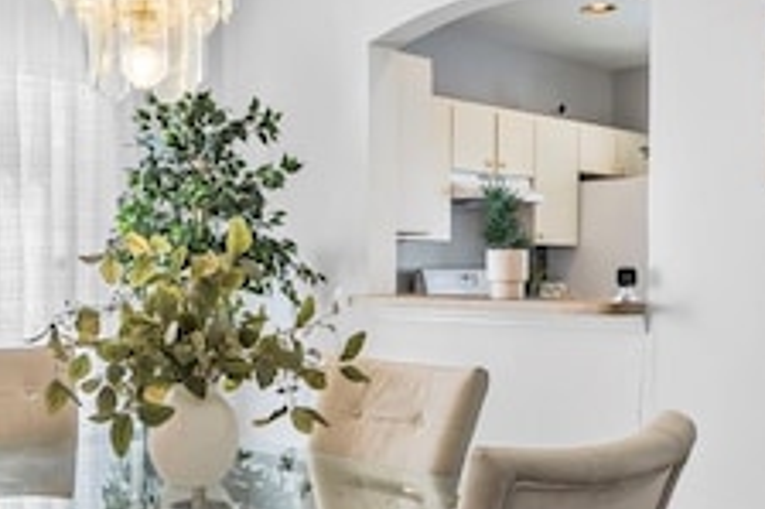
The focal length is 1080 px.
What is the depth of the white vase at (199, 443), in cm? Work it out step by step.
Edges: (185, 391), (185, 496)
Physical size ≈ 21.4 cm
Size in the image = 496 - 391 = 105 px
Distance = focal length * physical size / size in the image = 1080 * 21.4 / 105 = 220.1 cm
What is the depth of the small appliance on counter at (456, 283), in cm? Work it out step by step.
Edges: (417, 281), (486, 281)
Physical size ≈ 36.0 cm
Size in the image = 486 - 417 = 69 px
Distance = focal length * physical size / size in the image = 1080 * 36.0 / 69 = 563.5 cm
